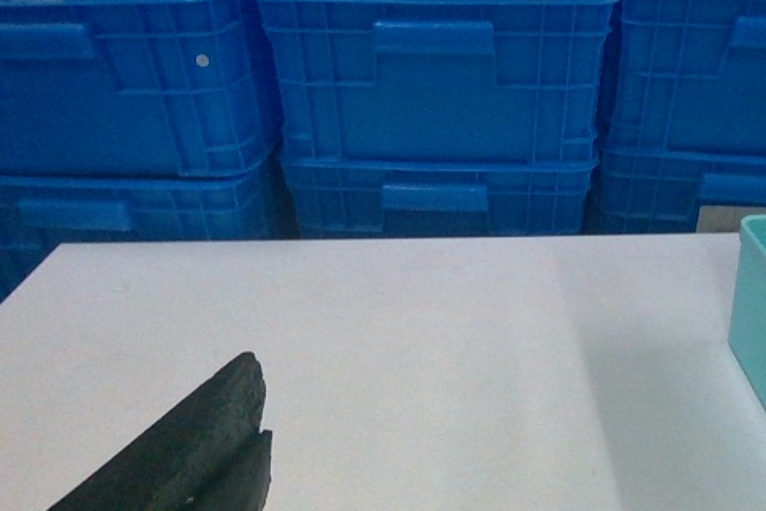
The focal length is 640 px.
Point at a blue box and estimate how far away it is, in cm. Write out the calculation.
Position in the image: (480, 75)
Edge pixels: (274, 49), (600, 49)
Span in pixels = 600 - 274 = 326 px
Actual span: about 28.7 cm
Depth = focal length * actual span / span in pixels = 640 * 28.7 / 326 = 56.3 cm
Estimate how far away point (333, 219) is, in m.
0.651
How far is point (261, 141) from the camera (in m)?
0.597
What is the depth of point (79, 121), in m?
0.553
